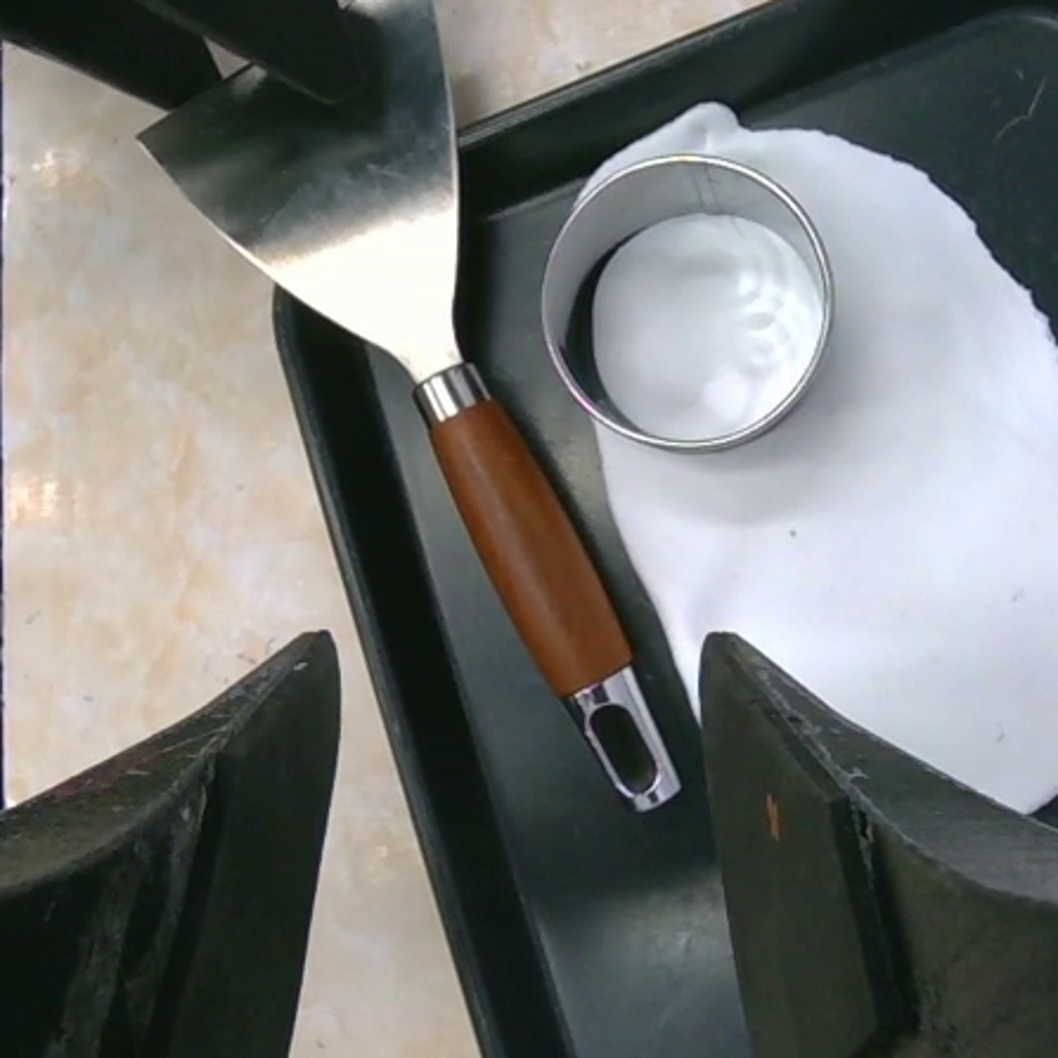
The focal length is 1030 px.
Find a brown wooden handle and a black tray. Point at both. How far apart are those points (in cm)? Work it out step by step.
Brown wooden handle: pixel (529, 547), depth ≈ 26.0 cm
Black tray: pixel (1023, 67), depth ≈ 26.2 cm
Gap across the image ≈ 17.8 cm
Depth gap = 26.2 − 26.0 = 0.2 cm
Straight-line distance = √(gap across the image² + depth gap²) = √(17.8² + 0.2²) = 17.8 cm
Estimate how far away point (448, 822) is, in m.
0.27
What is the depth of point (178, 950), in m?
0.08
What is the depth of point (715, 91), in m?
0.27
